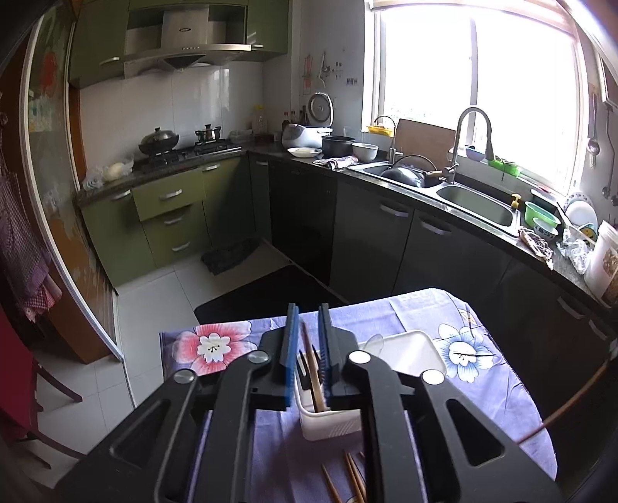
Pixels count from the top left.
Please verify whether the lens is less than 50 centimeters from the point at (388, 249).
nope

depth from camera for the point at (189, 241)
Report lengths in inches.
63.7 inches

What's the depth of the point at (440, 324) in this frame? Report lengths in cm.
41.3 centimeters

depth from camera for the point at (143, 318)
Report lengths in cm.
123.6 centimeters

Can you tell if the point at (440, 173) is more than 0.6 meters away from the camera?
yep

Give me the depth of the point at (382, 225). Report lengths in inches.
37.4 inches

